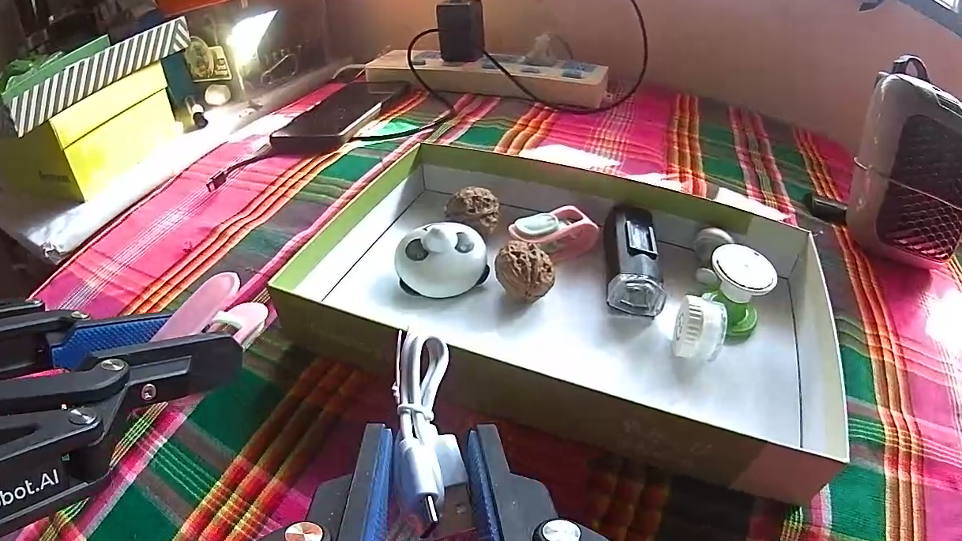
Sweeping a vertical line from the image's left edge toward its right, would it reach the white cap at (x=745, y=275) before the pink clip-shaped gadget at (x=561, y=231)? no
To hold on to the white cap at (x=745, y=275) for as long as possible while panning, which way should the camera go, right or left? right
